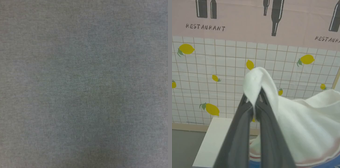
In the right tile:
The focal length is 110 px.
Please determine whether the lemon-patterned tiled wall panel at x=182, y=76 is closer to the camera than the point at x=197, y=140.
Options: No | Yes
Yes
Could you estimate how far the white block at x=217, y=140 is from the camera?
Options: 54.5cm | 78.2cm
54.5cm
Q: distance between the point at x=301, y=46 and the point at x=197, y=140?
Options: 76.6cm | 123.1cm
76.6cm
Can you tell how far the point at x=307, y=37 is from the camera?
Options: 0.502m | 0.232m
0.502m
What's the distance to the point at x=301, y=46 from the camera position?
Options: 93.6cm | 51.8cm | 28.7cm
51.8cm
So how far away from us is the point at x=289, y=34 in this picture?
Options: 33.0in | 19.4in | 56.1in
19.4in
